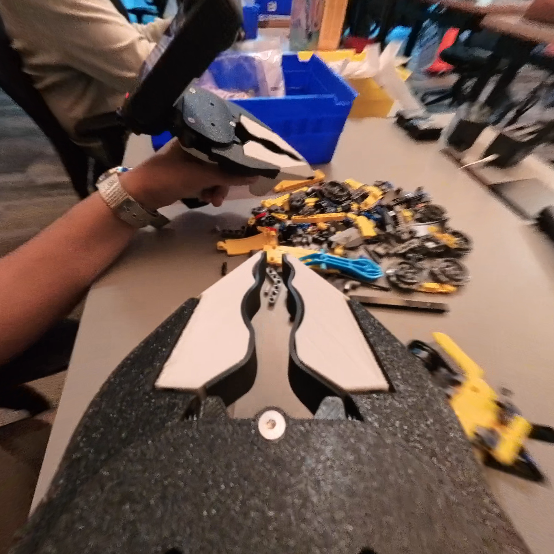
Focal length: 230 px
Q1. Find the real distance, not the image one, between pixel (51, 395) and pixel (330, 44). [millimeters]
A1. 1085 mm

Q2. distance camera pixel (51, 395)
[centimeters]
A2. 49.0 cm

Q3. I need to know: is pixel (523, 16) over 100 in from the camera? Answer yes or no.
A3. no

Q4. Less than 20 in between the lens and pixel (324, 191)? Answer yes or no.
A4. yes

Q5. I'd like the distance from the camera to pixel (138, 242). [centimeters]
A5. 29.1 cm

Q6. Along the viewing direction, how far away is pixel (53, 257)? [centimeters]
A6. 23.2 cm

